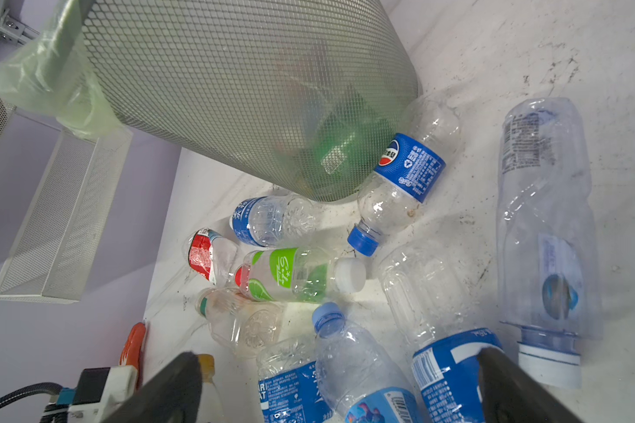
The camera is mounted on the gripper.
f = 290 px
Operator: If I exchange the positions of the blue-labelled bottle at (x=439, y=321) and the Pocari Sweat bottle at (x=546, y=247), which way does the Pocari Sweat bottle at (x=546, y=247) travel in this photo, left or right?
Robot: Left.
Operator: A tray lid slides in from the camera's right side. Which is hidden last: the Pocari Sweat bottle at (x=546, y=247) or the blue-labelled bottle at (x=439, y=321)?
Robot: The blue-labelled bottle.
